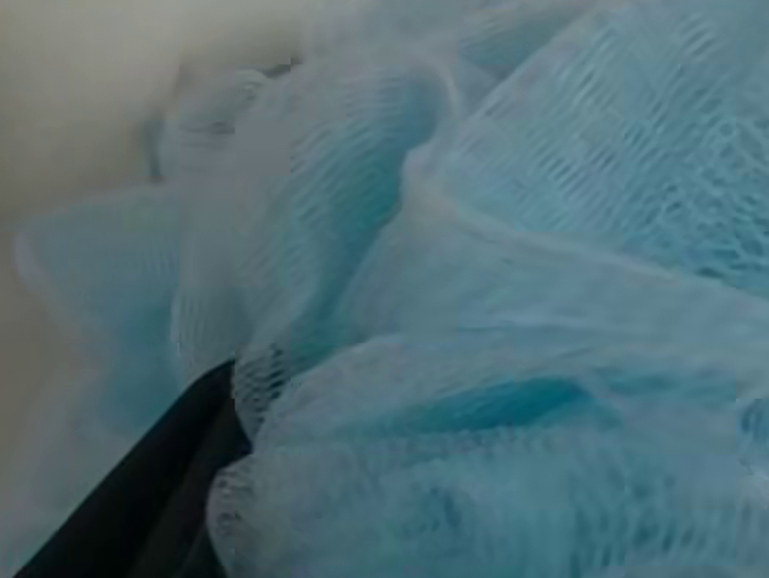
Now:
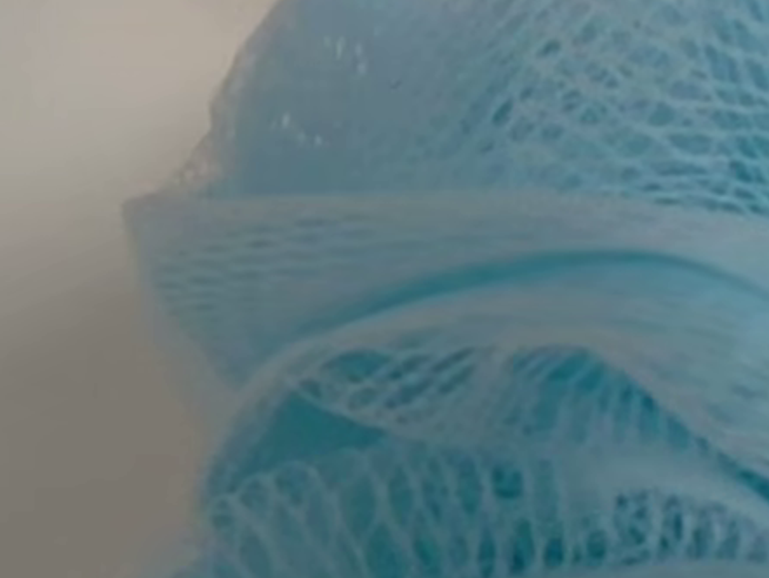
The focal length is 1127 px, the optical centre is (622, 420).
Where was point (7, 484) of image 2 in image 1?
out of view
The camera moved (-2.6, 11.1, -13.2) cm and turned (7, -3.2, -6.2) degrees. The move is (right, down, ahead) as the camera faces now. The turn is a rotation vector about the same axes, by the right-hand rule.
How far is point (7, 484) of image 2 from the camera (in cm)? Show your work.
Same point in image 1: out of view, so can't triangulate
Estimated depth ≈ 33.9 cm
